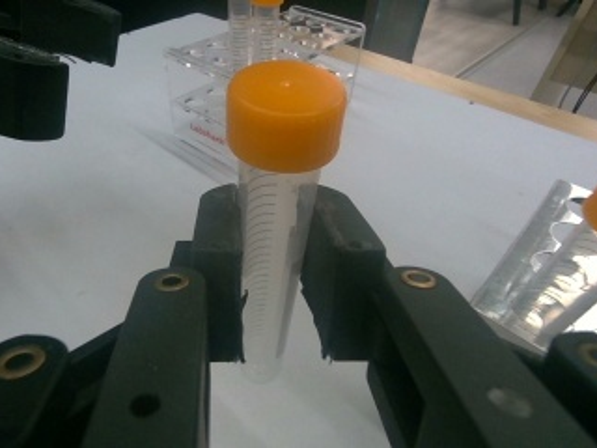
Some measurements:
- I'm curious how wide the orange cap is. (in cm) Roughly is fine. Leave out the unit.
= 2
